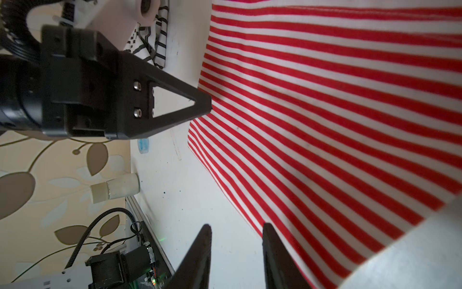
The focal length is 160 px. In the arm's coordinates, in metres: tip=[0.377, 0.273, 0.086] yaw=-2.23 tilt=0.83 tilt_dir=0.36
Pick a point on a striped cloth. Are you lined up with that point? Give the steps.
Striped cloth: at (326, 141)
Going straight down, the gripper lands at: (286, 196)
Gap right in the image ≈ 0.032 m
Gap up in the image ≈ 0.047 m
Image right, in the arm's axes = (cos(yaw), sin(yaw)) = (cos(-2.23), sin(-2.23)) = (-0.612, -0.790)
Image up, in the arm's axes = (-sin(yaw), cos(yaw)) = (0.790, -0.612)
Move = gap right × image right + gap up × image up = 0.032 × (-0.612, -0.790) + 0.047 × (0.790, -0.612) = (0.018, -0.054) m
Target = tip + move = (0.377, 0.273) + (0.018, -0.054) = (0.395, 0.219) m
Distance to move = √(0.018² + (-0.054)²) = 0.057 m
Lined up (within 0.02 m)? 0.057 ≥ 0.02, so no
